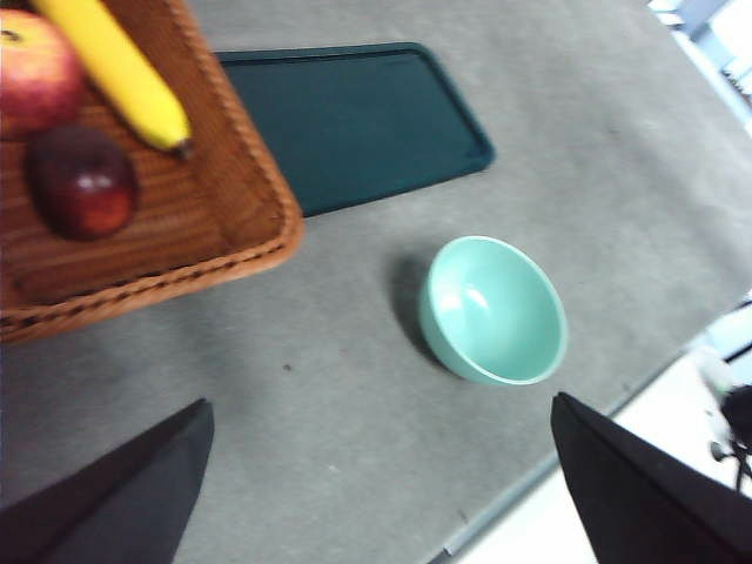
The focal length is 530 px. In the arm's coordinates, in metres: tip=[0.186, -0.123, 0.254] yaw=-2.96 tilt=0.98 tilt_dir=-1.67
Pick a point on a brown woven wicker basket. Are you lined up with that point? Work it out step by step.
Brown woven wicker basket: pixel (217, 220)
Spot straight below the gripper: (231, 540)
Error right in the picture ≈ -0.043 m
Error up in the picture ≈ 0.201 m
Picture right, in the arm's axes = (cos(yaw), sin(yaw)) = (cos(-2.96), sin(-2.96)) = (-0.984, -0.181)
Picture up, in the arm's axes = (-sin(yaw), cos(yaw)) = (0.181, -0.984)
Move = error right × picture right + error up × picture up = -0.043 × (-0.984, -0.181) + 0.201 × (0.181, -0.984) = (0.079, -0.190) m
New position = tip + move = (0.186, -0.123) + (0.079, -0.190) = (0.265, -0.313) m
Length of the move = √(0.079² + (-0.190)²) = 0.206 m
Lined up (within 0.02 m)? 0.206 ≥ 0.02, so no
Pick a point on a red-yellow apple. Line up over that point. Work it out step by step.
Red-yellow apple: pixel (40, 73)
Spot straight below the gripper: (231, 540)
Error right in the picture ≈ -0.155 m
Error up in the picture ≈ 0.226 m
Picture right, in the arm's axes = (cos(yaw), sin(yaw)) = (cos(-2.96), sin(-2.96)) = (-0.984, -0.181)
Picture up, in the arm's axes = (-sin(yaw), cos(yaw)) = (0.181, -0.984)
Move = error right × picture right + error up × picture up = -0.155 × (-0.984, -0.181) + 0.226 × (0.181, -0.984) = (0.193, -0.194) m
New position = tip + move = (0.186, -0.123) + (0.193, -0.194) = (0.379, -0.317) m
Length of the move = √(0.193² + (-0.194)²) = 0.274 m
Lined up already (within 0.02 m)? 0.274 ≥ 0.02, so no
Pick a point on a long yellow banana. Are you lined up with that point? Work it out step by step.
Long yellow banana: pixel (119, 67)
Spot straight below the gripper: (231, 540)
Error right in the picture ≈ -0.124 m
Error up in the picture ≈ 0.272 m
Picture right, in the arm's axes = (cos(yaw), sin(yaw)) = (cos(-2.96), sin(-2.96)) = (-0.984, -0.181)
Picture up, in the arm's axes = (-sin(yaw), cos(yaw)) = (0.181, -0.984)
Move = error right × picture right + error up × picture up = -0.124 × (-0.984, -0.181) + 0.272 × (0.181, -0.984) = (0.171, -0.245) m
New position = tip + move = (0.186, -0.123) + (0.171, -0.245) = (0.357, -0.368) m
Length of the move = √(0.171² + (-0.245)²) = 0.299 m
Lined up (within 0.02 m)? 0.299 ≥ 0.02, so no
